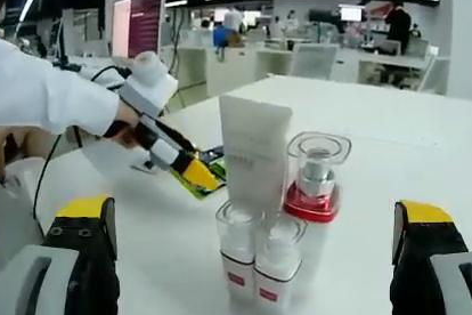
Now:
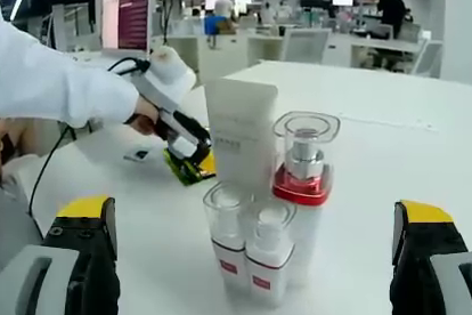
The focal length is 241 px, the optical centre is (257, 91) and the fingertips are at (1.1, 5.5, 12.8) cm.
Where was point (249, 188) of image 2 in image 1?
[260, 205]
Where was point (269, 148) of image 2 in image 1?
[282, 167]
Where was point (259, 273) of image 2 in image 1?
[266, 286]
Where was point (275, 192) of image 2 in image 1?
[286, 209]
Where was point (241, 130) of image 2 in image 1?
[255, 148]
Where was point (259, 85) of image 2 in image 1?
[275, 106]
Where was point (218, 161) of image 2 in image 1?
[230, 177]
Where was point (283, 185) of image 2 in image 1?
[293, 202]
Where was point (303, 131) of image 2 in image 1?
[316, 152]
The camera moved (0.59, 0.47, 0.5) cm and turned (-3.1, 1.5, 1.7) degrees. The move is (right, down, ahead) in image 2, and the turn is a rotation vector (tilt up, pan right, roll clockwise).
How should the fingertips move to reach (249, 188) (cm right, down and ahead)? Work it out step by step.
Same point in image 1: (260, 205)
Lens distortion: small
Corrected for the turn = (260, 205) rotated by (3.1, -1.5, -1.7) degrees = (257, 189)
Shift in x = 257 − 249 = 8 px, too small to triangulate
Depth by eye ≈ 15.9 cm
Right of the camera ≈ -0.6 cm
Down from the camera ≈ 6.8 cm
From the fingertips = (right, down, depth) − fingertips = (-0.6, 6.8, 15.9) − (1.1, 5.5, 12.8) = (-1.7, 1.3, 3.1) cm
Between the fingers? no
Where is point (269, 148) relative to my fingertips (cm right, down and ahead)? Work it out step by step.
Same point in image 1: (282, 167)
Lens distortion: small
Corrected for the turn = (282, 167) rotated by (3.1, -1.5, -1.7) degrees = (277, 152)
Shift in x = 277 − 269 = 8 px, too small to triangulate
Depth by eye ≈ 15.4 cm
Right of the camera ≈ 0.8 cm
Down from the camera ≈ 3.8 cm
From the fingertips = (right, down, depth) − fingertips = (0.8, 3.8, 15.4) − (1.1, 5.5, 12.8) = (-0.3, -1.7, 2.6) cm
Between the fingers? no
